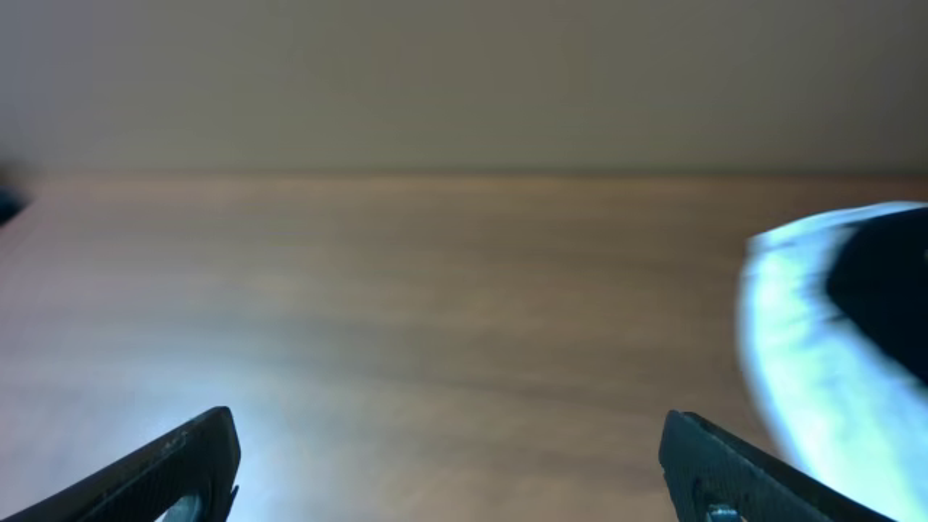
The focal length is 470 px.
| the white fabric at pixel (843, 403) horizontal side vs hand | Right |
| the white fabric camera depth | 29.9cm |
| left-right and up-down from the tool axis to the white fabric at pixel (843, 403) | Right: 24.5cm, down: 13.7cm |
